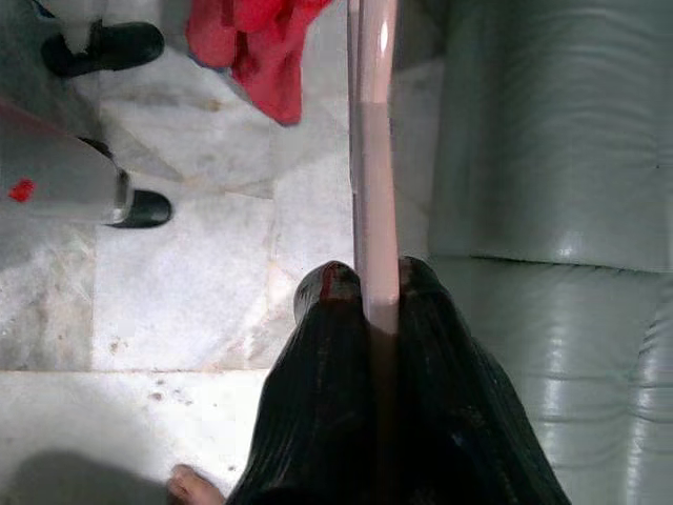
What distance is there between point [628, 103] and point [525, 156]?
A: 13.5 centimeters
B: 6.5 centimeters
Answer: A
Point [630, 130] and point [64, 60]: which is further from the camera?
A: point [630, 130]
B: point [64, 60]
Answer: B
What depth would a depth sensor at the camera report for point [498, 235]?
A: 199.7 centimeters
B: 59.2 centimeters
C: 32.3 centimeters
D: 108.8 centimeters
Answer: B
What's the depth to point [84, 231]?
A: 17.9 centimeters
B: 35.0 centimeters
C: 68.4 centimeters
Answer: C
